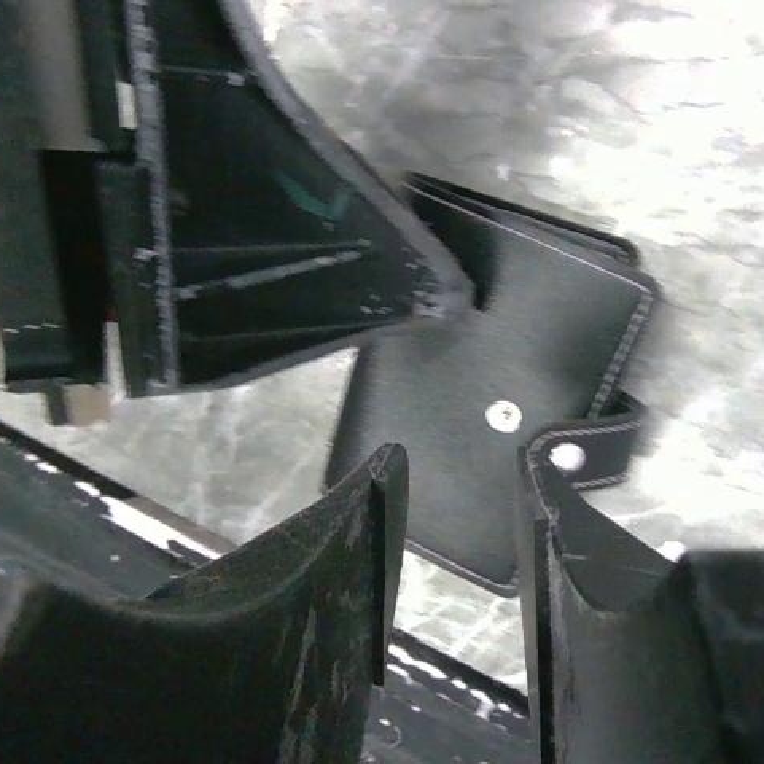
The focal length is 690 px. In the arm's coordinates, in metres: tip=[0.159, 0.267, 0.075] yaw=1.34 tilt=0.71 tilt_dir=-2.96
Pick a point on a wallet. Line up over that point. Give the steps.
Wallet: pixel (476, 385)
Spot straight below the gripper: (525, 406)
Error right in the picture ≈ -0.014 m
Error up in the picture ≈ 0.005 m
Picture right, in the arm's axes = (cos(yaw), sin(yaw)) = (cos(1.34), sin(1.34)) = (0.229, 0.973)
Picture up, in the arm's axes = (-sin(yaw), cos(yaw)) = (-0.973, 0.229)
Move = error right × picture right + error up × picture up = -0.014 × (0.229, 0.973) + 0.005 × (-0.973, 0.229) = (-0.008, -0.012) m
Target = tip + move = (0.159, 0.267) + (-0.008, -0.012) = (0.151, 0.255) m
Distance to move = √((-0.008)² + (-0.012)²) = 0.014 m
Lined up to begin with (within 0.02 m)? 0.014 < 0.02, so yes
